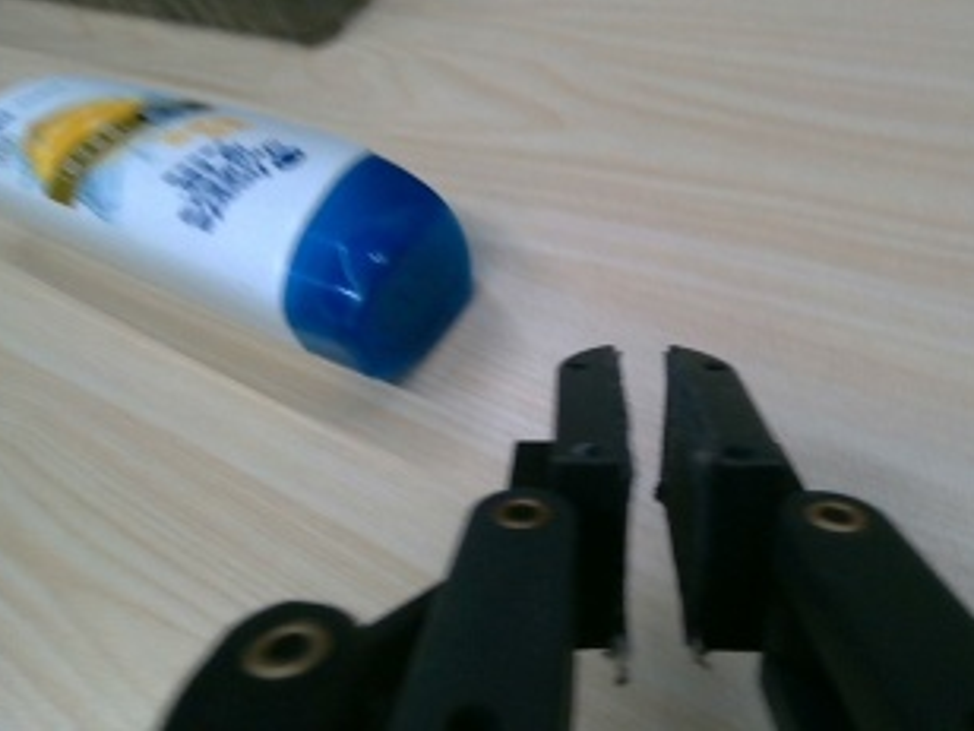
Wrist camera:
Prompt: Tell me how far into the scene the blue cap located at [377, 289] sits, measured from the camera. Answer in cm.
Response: 14.4 cm.

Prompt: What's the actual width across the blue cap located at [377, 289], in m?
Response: 0.039 m.

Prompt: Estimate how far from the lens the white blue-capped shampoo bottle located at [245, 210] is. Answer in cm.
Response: 15.5 cm.

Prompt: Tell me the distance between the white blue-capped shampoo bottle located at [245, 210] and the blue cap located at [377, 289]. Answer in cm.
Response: 4.0 cm.

